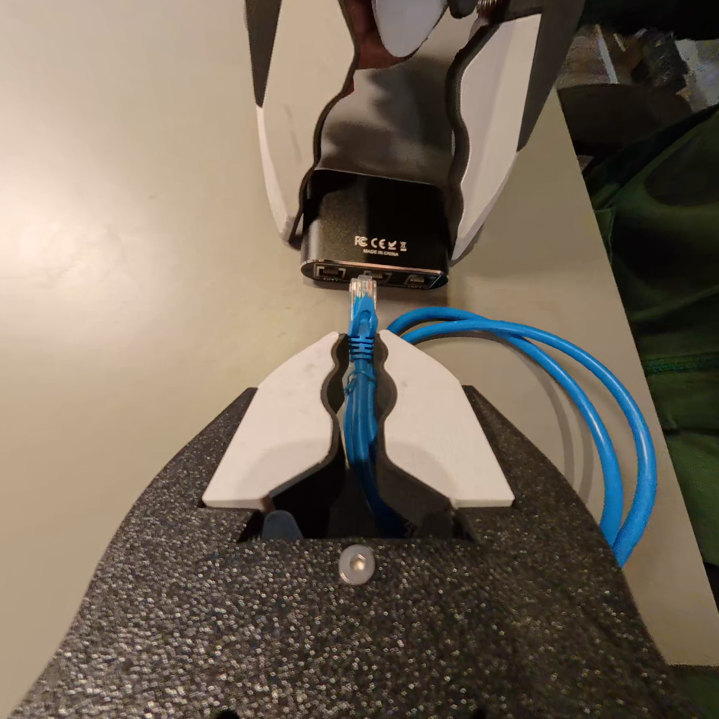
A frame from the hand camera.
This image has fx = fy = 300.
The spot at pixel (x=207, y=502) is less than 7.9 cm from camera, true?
Yes.
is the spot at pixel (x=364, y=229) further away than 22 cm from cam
No.
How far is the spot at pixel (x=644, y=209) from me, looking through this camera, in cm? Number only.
20.8
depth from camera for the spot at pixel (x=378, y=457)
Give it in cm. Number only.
7.3
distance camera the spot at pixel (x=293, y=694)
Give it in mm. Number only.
38
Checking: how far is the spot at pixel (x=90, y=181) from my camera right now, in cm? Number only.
15.3
